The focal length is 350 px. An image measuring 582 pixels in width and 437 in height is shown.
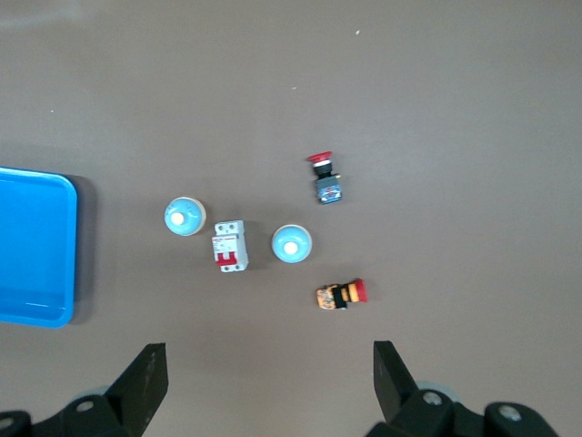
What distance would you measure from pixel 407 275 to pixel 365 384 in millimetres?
206

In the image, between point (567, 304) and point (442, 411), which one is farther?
point (567, 304)

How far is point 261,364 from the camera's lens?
0.615 metres

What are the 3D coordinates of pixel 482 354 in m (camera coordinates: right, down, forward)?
(0.319, 0.227, 0.588)

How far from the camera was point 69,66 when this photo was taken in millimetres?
574

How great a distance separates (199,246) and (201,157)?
5.88 inches

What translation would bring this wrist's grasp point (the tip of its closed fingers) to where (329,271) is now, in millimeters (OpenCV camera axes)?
(72, 27, 425)

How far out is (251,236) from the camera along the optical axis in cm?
59.0

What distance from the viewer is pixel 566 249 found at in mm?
559

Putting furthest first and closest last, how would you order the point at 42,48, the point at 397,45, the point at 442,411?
1. the point at 42,48
2. the point at 397,45
3. the point at 442,411

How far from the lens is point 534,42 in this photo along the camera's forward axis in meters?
0.526

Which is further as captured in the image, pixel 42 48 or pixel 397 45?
pixel 42 48

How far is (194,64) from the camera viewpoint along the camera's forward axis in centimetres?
56.1

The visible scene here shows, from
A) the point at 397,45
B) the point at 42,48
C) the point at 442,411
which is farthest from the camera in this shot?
the point at 42,48

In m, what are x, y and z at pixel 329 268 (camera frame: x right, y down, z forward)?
(0.061, 0.080, 0.588)

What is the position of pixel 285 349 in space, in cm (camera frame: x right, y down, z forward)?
(-1.4, 22.4, 60.9)

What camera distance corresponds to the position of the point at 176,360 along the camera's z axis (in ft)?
2.048

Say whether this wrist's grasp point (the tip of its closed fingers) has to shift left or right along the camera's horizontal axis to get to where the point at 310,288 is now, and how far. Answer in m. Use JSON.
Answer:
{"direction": "right", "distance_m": 0.040}

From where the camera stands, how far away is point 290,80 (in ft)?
1.821

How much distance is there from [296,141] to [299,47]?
0.145 meters

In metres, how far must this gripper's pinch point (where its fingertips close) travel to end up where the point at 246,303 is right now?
0.454

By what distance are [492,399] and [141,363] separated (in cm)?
66.3

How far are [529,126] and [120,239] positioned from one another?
69.1 cm

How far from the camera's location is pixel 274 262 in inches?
23.35

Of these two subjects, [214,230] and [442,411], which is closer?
[442,411]

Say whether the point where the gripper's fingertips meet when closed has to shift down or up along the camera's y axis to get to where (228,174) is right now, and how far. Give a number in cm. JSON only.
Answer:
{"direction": "up", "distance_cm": 13.5}

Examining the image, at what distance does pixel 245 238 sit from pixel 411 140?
12.26 inches
